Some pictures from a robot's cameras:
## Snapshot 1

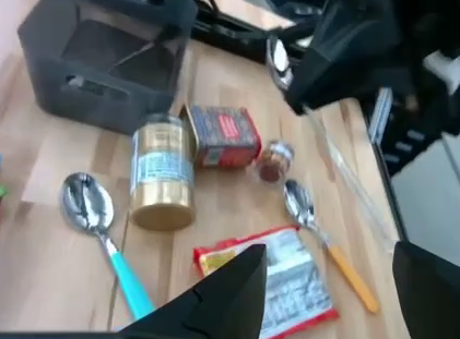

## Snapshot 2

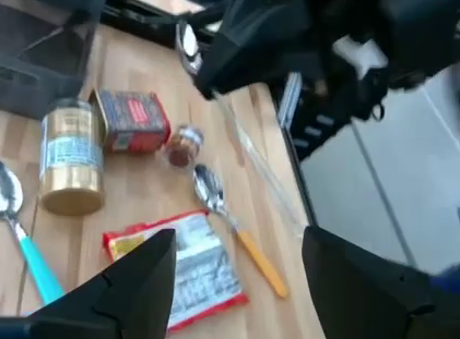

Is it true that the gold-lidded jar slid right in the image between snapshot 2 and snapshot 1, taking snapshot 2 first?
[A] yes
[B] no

[A] yes

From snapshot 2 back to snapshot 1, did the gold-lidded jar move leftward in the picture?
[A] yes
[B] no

[B] no

